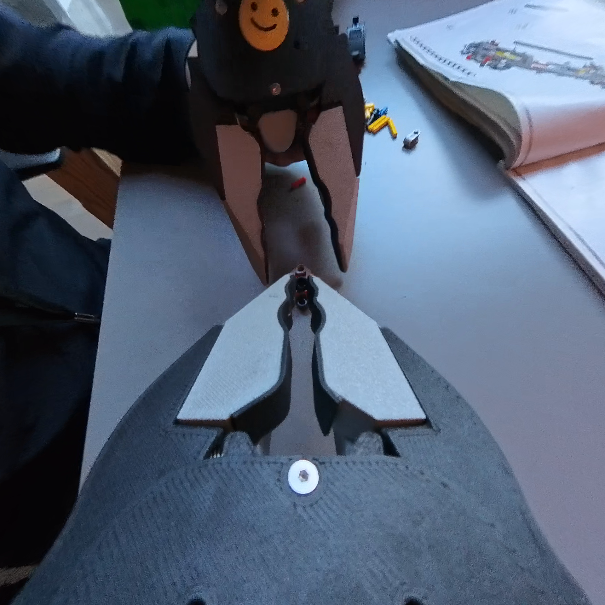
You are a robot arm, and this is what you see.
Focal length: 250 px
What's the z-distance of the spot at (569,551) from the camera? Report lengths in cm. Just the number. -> 12.1
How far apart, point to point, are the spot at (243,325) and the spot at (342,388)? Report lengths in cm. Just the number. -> 4.4
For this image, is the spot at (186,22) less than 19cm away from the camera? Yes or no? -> no
